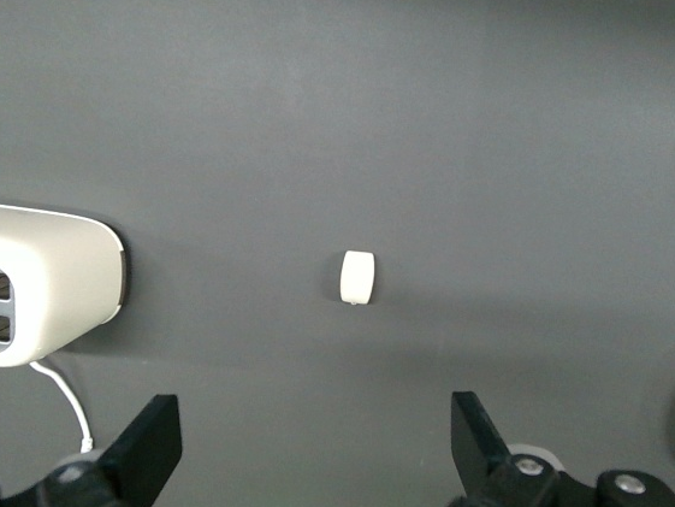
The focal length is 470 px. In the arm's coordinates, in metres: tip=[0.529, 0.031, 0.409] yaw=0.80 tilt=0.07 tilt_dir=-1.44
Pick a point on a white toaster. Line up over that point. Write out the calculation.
White toaster: pixel (31, 284)
Going straight down, the gripper lands at: (353, 249)
Offset right in the picture ≈ -0.291 m
Offset up in the picture ≈ -0.004 m
Picture right, in the arm's axes = (cos(yaw), sin(yaw)) = (cos(0.80), sin(0.80)) = (0.697, 0.717)
Picture up, in the arm's axes = (-sin(yaw), cos(yaw)) = (-0.717, 0.697)
Move = offset right × picture right + offset up × picture up = -0.291 × (0.697, 0.717) + (-0.004) × (-0.717, 0.697) = (-0.200, -0.211) m
Goal = tip + move = (0.529, 0.031) + (-0.200, -0.211) = (0.329, -0.180) m
Length of the move = √((-0.200)² + (-0.211)²) = 0.291 m
Lined up before moving (within 0.02 m)? 0.291 ≥ 0.02, so no
